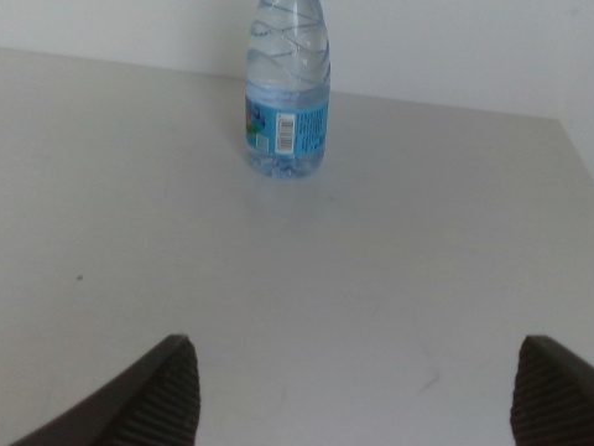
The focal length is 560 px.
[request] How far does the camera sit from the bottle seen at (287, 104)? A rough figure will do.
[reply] Around 41 centimetres.
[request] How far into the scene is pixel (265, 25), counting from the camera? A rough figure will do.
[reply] Around 40 centimetres.
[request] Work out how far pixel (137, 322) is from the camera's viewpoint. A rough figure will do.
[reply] Around 31 centimetres.
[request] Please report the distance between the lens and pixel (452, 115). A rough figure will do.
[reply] Around 59 centimetres.
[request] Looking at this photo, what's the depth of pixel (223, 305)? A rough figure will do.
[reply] Around 33 centimetres.
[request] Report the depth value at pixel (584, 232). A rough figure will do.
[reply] Around 42 centimetres.
